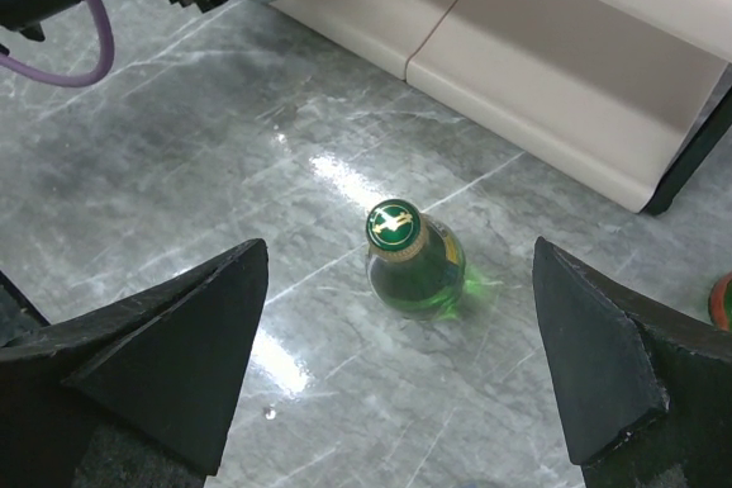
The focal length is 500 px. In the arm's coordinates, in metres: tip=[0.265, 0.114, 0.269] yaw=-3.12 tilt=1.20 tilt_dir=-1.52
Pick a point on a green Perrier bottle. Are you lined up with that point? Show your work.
Green Perrier bottle: at (409, 285)
Where the gripper would land if lowered vertically: (436, 310)
Offset right in the picture ≈ -0.013 m
Offset up in the picture ≈ 0.010 m
Picture right, in the arm's axes = (cos(yaw), sin(yaw)) = (cos(-3.12), sin(-3.12)) = (-1.000, -0.022)
Picture up, in the arm's axes = (-sin(yaw), cos(yaw)) = (0.022, -1.000)
Move = offset right × picture right + offset up × picture up = -0.013 × (-1.000, -0.022) + 0.010 × (0.022, -1.000) = (0.013, -0.010) m
New position = tip + move = (0.265, 0.114) + (0.013, -0.010) = (0.278, 0.104) m
Length of the move = √(0.013² + (-0.010)²) = 0.016 m
Lined up (within 0.02 m)? 0.016 < 0.02, so yes
